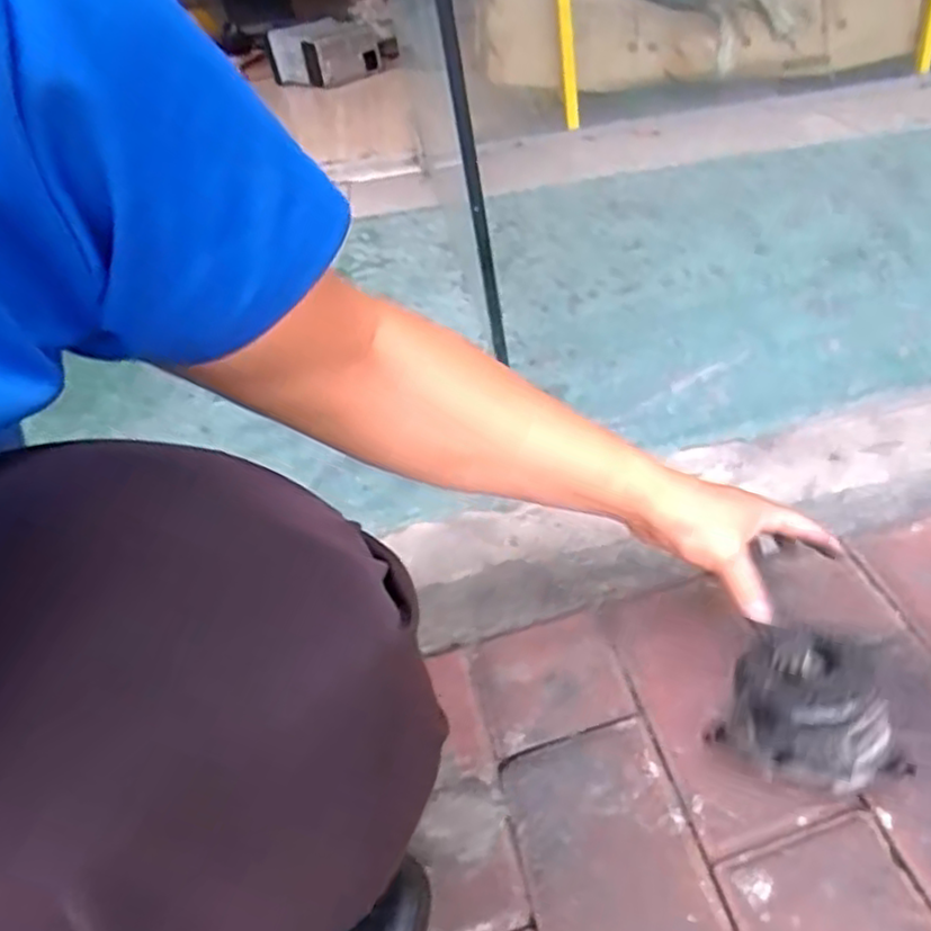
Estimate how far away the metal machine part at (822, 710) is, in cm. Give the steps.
Edge pixels: (706, 736), (896, 737)
True size ≈ 12.1 cm
Apparent size = √((896 − 706)² + (737 − 736)²) = 190 px
Focal length ≈ 760 px
Depth = focal length × true size ÷ apparent size = 760 × 12.1 ÷ 190 = 48.4 cm
